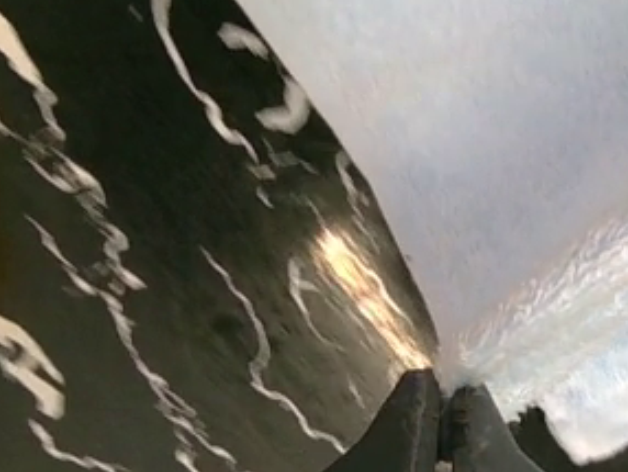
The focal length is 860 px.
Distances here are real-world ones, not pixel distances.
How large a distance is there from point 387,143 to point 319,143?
18 millimetres

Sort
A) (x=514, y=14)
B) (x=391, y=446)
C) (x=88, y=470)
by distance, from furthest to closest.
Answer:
(x=88, y=470), (x=514, y=14), (x=391, y=446)

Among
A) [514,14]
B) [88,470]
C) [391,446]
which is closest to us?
[391,446]

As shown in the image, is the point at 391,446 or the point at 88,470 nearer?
the point at 391,446

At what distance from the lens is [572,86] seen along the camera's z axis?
0.216 metres

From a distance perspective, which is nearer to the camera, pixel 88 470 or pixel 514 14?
pixel 514 14

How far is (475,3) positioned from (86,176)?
11.4 centimetres

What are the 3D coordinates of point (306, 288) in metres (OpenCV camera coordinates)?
(-0.002, 0.015, 0.243)

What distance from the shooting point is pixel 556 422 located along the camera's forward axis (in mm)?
233

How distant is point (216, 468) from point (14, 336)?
0.225ft

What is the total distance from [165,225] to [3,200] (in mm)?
45

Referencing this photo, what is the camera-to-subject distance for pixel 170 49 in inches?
9.29

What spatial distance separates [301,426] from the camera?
0.825ft

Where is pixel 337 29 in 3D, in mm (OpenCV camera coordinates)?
(7, -53, 226)

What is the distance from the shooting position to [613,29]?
8.28 inches

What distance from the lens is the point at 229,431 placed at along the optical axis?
255mm

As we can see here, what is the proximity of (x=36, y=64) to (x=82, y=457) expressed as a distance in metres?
0.113

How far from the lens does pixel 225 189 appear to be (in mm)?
241

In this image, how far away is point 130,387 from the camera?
10.15 inches

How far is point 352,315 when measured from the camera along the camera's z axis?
24.2cm

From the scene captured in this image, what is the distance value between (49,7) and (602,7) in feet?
0.467

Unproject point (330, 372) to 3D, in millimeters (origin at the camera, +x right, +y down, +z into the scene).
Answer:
(5, 39, 247)
